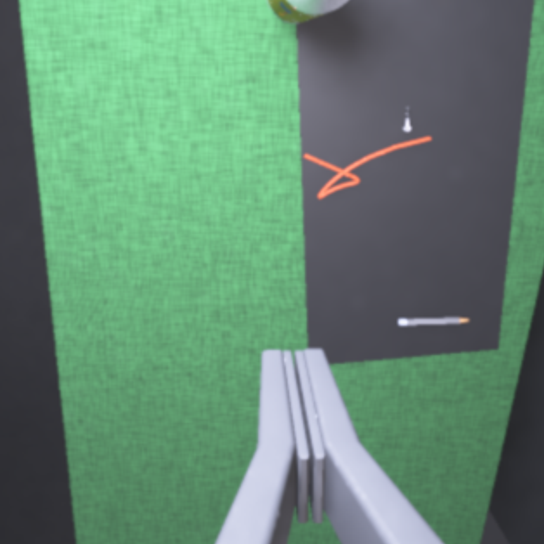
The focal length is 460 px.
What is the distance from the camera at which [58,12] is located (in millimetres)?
454

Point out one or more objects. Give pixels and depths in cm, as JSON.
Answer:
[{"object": "pencil", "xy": [432, 321], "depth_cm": 68.7}]

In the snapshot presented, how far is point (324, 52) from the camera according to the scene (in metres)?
0.509

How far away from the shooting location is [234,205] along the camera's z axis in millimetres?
584

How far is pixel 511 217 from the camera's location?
63.6 cm

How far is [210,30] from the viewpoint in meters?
0.483

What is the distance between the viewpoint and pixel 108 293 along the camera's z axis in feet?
2.035

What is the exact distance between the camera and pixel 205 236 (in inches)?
23.57

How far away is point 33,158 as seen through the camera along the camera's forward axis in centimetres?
140.3
